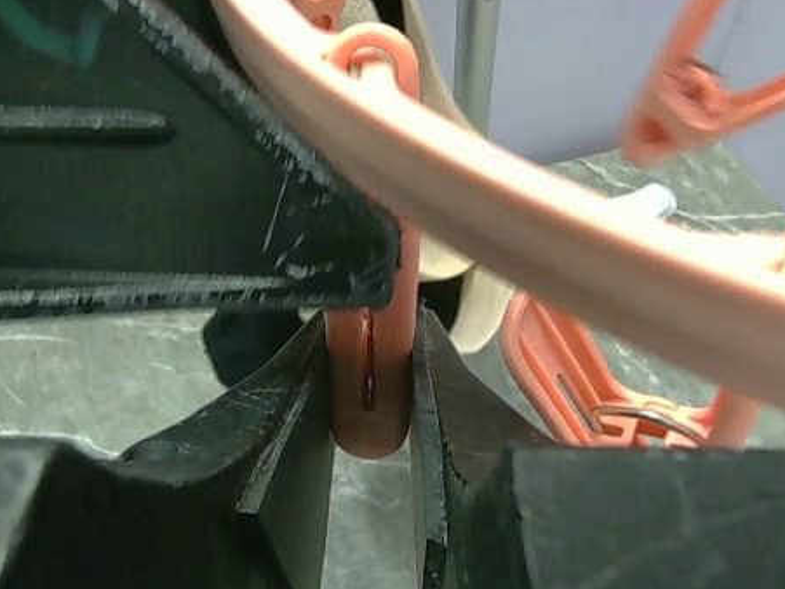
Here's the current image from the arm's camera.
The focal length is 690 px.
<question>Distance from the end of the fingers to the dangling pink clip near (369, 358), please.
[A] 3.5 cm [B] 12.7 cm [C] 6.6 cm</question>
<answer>A</answer>
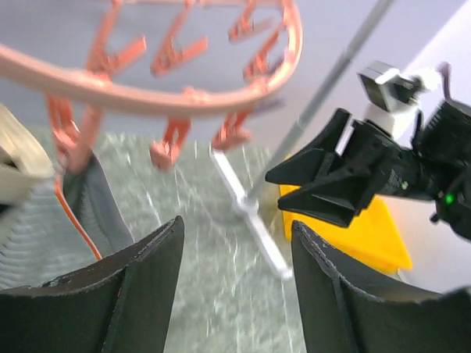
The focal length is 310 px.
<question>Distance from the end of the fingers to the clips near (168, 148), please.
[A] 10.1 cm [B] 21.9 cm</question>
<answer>A</answer>
